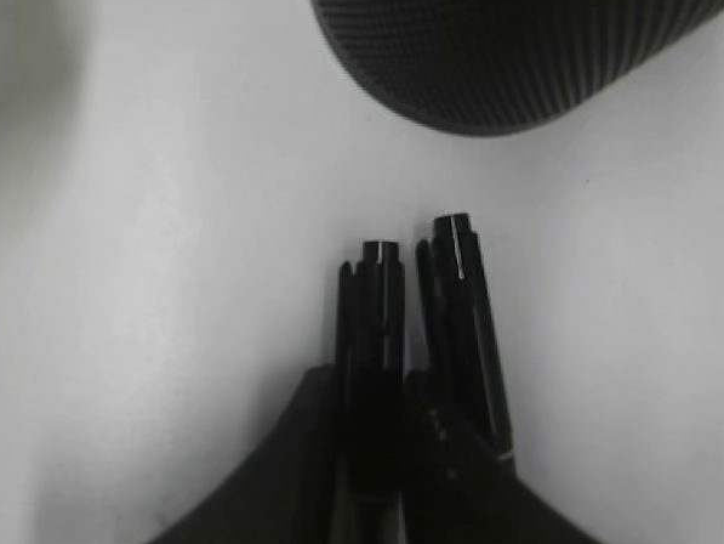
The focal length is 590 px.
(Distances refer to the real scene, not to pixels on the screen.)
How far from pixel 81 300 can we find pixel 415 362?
0.225 ft

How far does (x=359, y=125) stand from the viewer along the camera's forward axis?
129mm

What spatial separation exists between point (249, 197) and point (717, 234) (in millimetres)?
107

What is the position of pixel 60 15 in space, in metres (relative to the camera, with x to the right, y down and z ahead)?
(-0.062, -0.052, 0.121)

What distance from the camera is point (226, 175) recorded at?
125 mm

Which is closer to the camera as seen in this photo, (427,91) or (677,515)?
(427,91)

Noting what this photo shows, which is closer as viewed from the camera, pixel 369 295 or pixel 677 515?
pixel 369 295

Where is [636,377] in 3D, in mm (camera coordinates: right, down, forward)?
(61, 23, 136)

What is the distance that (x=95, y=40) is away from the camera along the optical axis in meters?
0.122

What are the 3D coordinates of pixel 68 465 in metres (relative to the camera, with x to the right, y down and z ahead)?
(-0.058, 0.038, 0.119)

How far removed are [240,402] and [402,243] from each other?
0.047m

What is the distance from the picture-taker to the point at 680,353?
0.452 feet

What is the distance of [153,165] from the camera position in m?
0.123

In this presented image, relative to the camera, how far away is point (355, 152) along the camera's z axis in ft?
0.421

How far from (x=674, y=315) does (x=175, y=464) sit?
0.373ft

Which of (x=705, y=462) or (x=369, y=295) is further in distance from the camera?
(x=705, y=462)

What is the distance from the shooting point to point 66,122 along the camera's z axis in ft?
0.395

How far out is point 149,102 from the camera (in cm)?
12.3

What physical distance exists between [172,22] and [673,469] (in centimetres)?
14.6

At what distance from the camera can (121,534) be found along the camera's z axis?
0.392 feet

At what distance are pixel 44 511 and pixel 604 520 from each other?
116 mm
